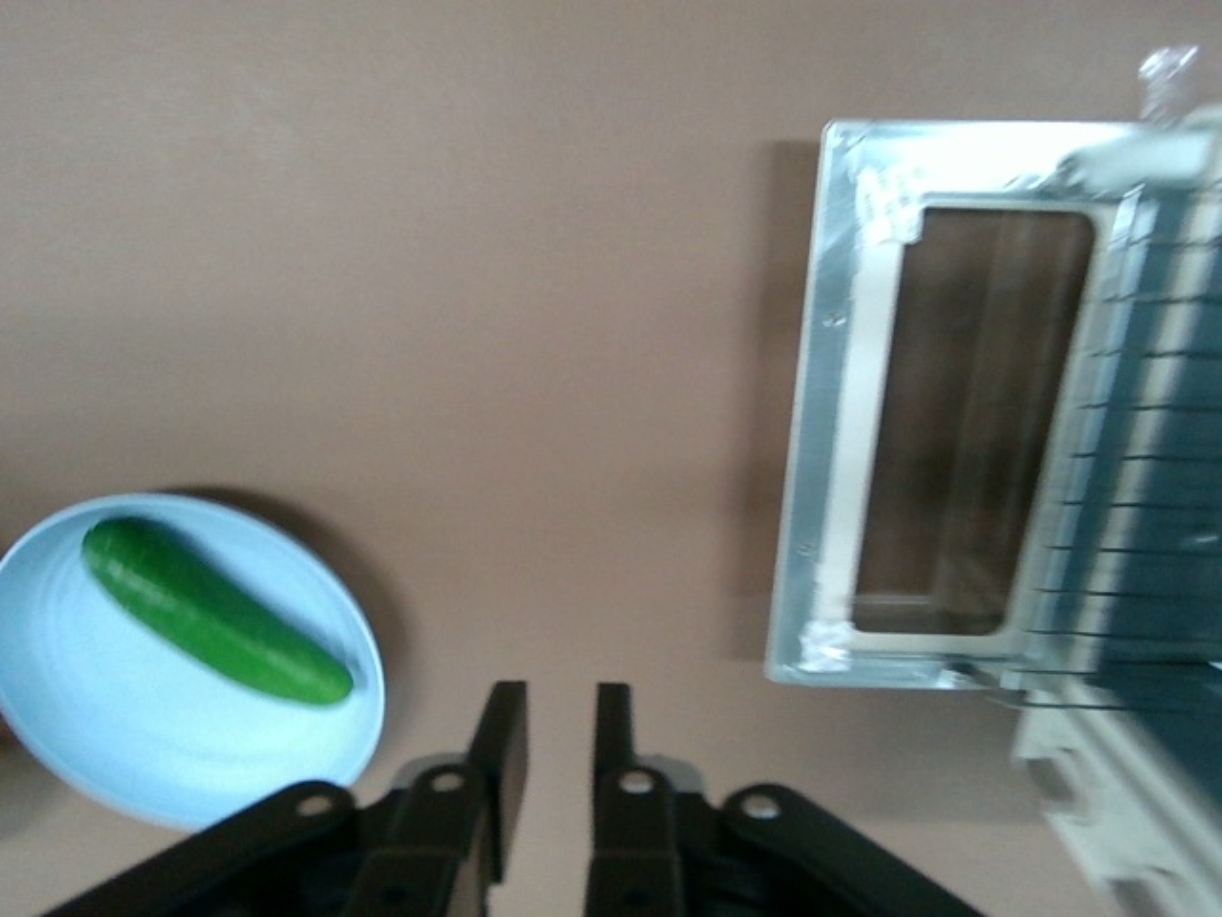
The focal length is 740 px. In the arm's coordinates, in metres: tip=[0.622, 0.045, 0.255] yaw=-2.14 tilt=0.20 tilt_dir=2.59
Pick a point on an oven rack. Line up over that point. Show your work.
Oven rack: at (1148, 438)
Where the gripper would land: (600, 405)
Gap right in the picture ≈ 0.261 m
Gap up in the picture ≈ -0.007 m
Picture right, in the arm's axes = (cos(yaw), sin(yaw)) = (cos(-2.14), sin(-2.14)) = (-0.539, -0.842)
Picture up, in the arm's axes = (-sin(yaw), cos(yaw)) = (0.842, -0.539)
Move = gap right * picture right + gap up * picture up = 0.261 * (-0.539, -0.842) + (-0.007) * (0.842, -0.539) = (-0.147, -0.216) m
Target = tip + move = (0.622, 0.045) + (-0.147, -0.216) = (0.475, -0.171) m
Length of the move = sqrt((-0.147)^2 + (-0.216)^2) = 0.261 m
Lined up to begin with (within 0.02 m)? 0.261 >= 0.02, so no
